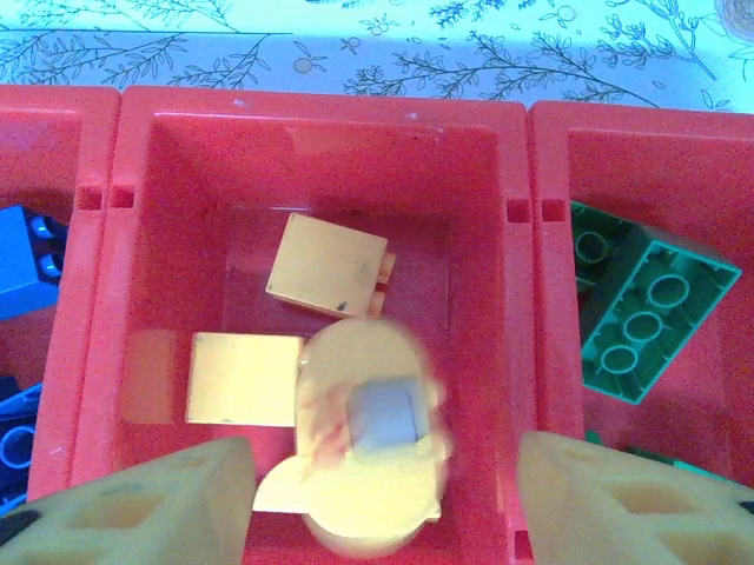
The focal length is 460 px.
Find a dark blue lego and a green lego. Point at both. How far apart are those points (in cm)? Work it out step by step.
Dark blue lego: pixel (32, 240), depth ~ 17.2 cm
Green lego: pixel (663, 283), depth ~ 16.3 cm
Gap in the image plane ~ 23.3 cm
Depth gap = 17.2 - 16.3 = 0.9 cm
Distance = sqrt(gap in the image plane**2 + depth gap**2) = sqrt(23.3**2 + 0.9**2) = 23.3 cm
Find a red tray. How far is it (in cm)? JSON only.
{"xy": [213, 167], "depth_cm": 16.2}
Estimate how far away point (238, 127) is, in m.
0.138
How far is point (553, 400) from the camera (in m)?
0.121
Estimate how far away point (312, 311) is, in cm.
19.6
